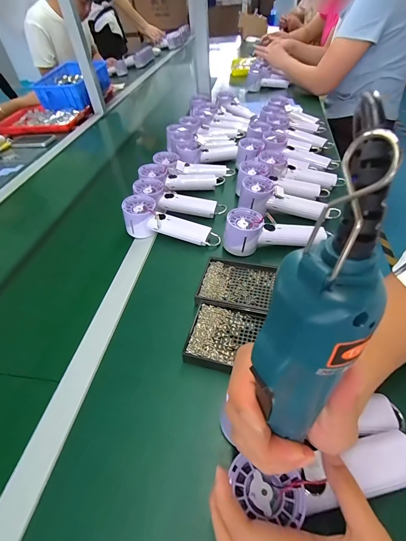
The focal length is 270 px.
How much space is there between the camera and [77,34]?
0.917 m

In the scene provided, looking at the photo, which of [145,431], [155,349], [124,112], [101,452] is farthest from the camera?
[124,112]

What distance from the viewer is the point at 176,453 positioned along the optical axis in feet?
1.279

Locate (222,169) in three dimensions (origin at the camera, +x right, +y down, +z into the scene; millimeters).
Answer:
(47, -245, 663)

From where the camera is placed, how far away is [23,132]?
101.8 centimetres

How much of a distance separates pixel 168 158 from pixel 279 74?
819 mm

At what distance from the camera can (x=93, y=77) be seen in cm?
101.7

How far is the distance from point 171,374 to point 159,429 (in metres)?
0.093

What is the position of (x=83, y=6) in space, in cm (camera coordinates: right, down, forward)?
(-56.6, -125.5, 130.3)

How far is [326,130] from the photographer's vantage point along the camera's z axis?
31.47 inches

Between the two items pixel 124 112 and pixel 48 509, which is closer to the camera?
pixel 48 509

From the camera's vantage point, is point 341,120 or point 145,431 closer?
point 145,431

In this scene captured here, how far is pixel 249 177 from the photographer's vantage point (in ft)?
1.849

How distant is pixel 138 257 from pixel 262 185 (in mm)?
289

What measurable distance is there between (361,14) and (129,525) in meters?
1.356

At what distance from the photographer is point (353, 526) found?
7.78 inches

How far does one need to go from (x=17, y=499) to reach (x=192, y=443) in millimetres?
226

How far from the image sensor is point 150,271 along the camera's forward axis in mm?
543

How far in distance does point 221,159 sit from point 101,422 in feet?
2.103

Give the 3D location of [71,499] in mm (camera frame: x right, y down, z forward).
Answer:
(-136, 237, 284)

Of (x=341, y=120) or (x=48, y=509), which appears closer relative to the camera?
(x=48, y=509)

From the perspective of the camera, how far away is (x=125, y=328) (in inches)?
19.91

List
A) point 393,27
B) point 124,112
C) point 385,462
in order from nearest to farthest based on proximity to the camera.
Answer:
1. point 385,462
2. point 393,27
3. point 124,112
